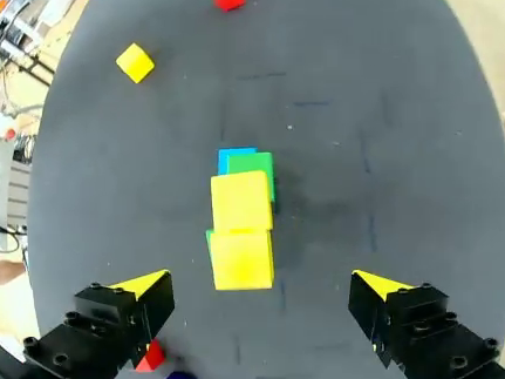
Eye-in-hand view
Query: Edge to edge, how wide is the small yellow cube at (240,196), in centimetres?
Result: Approximately 3.1 cm
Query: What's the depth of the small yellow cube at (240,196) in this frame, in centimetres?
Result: Approximately 12.9 cm
